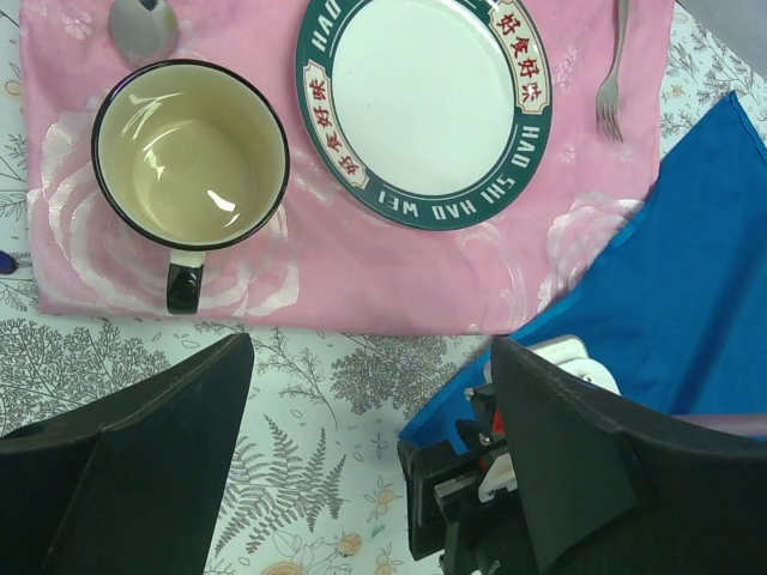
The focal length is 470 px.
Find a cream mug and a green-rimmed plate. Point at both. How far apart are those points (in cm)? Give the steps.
Cream mug: at (192, 156), depth: about 28.7 cm
Green-rimmed plate: at (426, 101), depth: about 34.3 cm
Difference across the image: about 16.0 cm
Depth difference = 34.3 - 28.7 = 5.6 cm
Total distance = sqrt(difference across the image^2 + depth difference^2) = sqrt(16.0^2 + 5.6^2) = 17.0 cm
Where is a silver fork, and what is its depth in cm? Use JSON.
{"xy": [610, 91], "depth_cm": 40.5}
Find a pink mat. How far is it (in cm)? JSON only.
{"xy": [358, 258], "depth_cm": 32.8}
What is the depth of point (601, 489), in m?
0.08
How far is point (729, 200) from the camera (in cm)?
46.8
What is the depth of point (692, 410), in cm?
46.4
